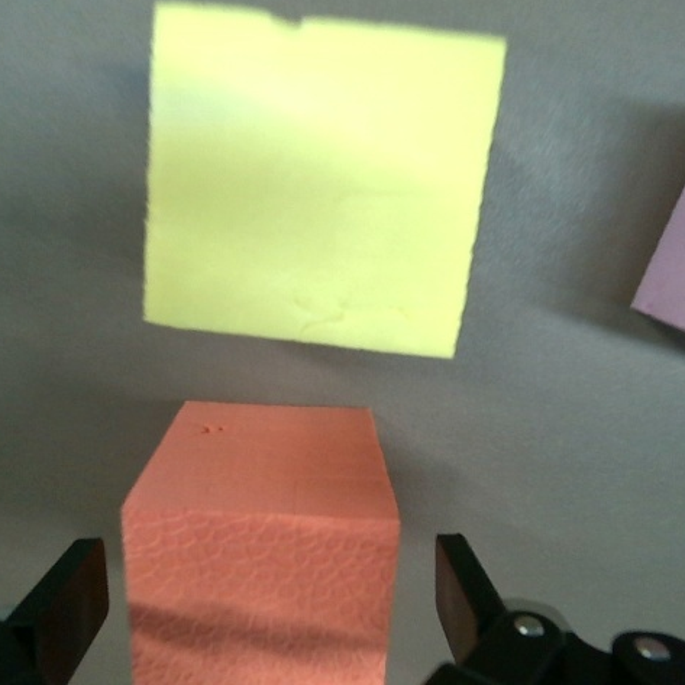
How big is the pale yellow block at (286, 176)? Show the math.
Real size ≈ 6.1 cm
Opposite edges: (151, 161), (480, 198)
Size in pixels = sqrt((480 - 151)^2 + (198 - 161)^2) = 331 px
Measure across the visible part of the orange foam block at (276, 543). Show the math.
Real size ≈ 5.8 cm
Opposite edges: (125, 543), (397, 543)
Size in pixels = 397 - 125 = 272 px
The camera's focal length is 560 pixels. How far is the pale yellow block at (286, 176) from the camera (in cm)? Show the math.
Distance = focal length * real size / size in pixels = 560 * 6.1 / 331 = 10.3 cm
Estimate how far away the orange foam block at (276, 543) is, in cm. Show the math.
Distance = focal length * real size / size in pixels = 560 * 5.8 / 272 = 11.9 cm
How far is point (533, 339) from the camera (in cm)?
16.8
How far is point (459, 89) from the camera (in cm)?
9.8
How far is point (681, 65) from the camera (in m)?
0.15
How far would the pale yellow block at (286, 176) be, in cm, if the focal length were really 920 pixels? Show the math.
Distance = focal length * real size / size in pixels = 920 * 6.1 / 331 = 17.0 cm
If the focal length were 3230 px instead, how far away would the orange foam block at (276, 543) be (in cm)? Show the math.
Distance = focal length * real size / size in pixels = 3230 * 5.8 / 272 = 68.9 cm
